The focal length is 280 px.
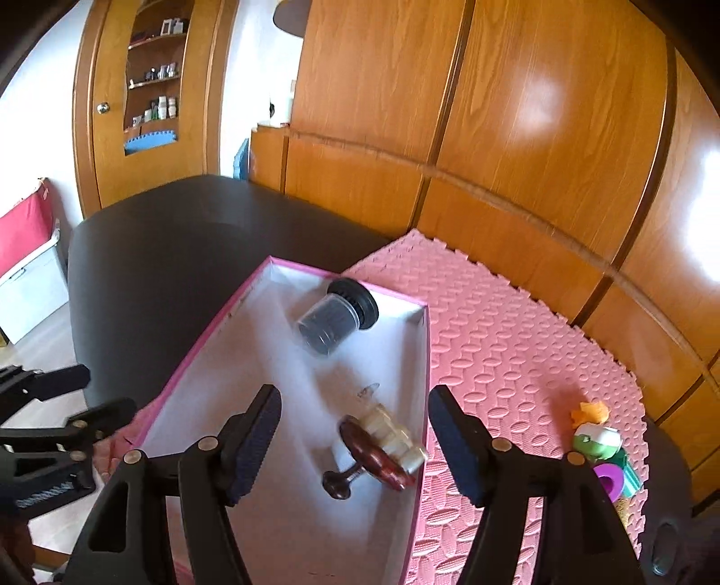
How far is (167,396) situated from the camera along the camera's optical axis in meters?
0.162

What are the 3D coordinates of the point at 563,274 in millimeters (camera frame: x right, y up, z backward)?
(364, 69, -378)

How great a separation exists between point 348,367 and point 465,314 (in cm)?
18.9

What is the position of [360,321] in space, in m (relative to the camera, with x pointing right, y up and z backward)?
(0.006, -0.006, -0.248)

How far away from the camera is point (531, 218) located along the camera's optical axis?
375 millimetres

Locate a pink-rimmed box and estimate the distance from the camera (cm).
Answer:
(288, 531), 13.7 cm

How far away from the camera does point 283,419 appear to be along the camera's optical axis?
7.83 inches

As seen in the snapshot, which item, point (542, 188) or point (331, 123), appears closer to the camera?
point (542, 188)

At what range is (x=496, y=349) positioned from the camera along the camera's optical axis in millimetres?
309

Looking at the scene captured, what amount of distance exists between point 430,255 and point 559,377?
0.282 metres

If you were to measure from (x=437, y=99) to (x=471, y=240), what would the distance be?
0.270 meters

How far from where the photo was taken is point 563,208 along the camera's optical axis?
0.329m

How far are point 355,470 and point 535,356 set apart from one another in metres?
0.293

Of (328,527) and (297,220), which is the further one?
(297,220)

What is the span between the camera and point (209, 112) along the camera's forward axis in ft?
4.168

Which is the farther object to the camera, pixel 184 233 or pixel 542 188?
pixel 184 233

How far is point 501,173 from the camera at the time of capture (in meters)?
0.368

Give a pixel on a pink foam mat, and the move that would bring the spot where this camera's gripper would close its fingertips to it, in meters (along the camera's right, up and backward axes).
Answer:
[518,342], offset (0.221, -0.002, -0.198)

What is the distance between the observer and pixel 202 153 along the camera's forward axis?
1437 millimetres
